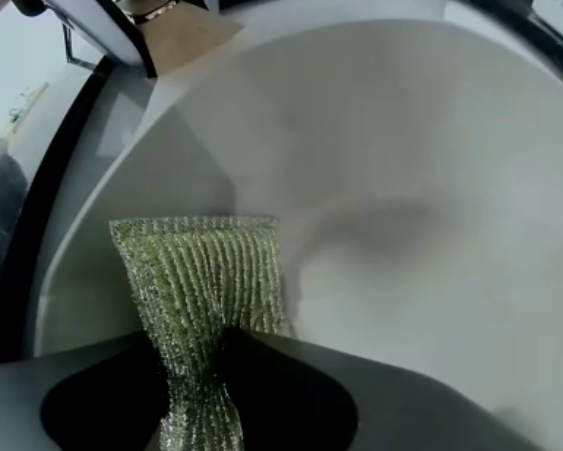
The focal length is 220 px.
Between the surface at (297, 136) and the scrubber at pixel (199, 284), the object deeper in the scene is the surface at (297, 136).
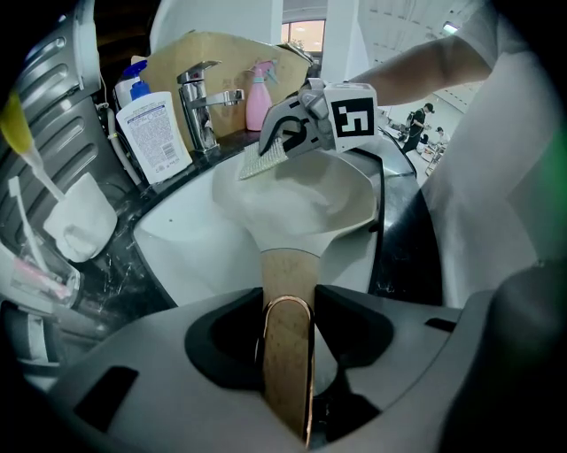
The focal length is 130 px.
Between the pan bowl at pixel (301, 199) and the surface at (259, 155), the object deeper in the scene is the pan bowl at pixel (301, 199).
